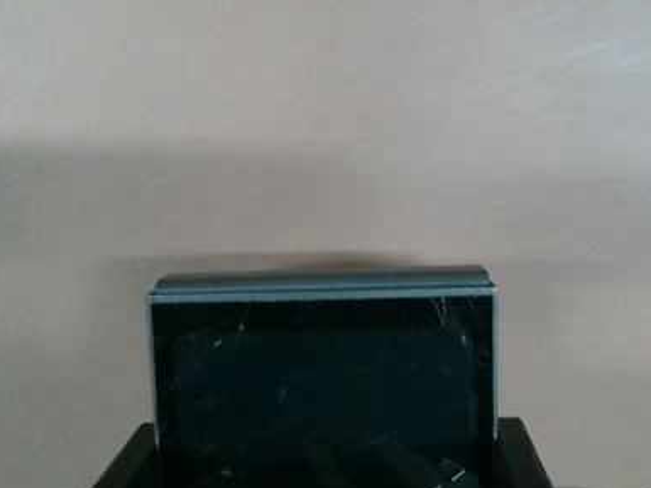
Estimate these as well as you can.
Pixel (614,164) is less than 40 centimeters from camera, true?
Yep.
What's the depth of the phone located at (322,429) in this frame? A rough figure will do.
Approximately 14 centimeters.
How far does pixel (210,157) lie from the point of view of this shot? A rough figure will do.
Approximately 19 centimeters.
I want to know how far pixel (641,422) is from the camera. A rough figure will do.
Approximately 20 centimeters.
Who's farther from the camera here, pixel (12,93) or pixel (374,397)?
Pixel (12,93).
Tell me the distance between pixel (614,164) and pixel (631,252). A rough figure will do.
Approximately 3 centimeters.
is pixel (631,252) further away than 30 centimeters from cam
Nope.
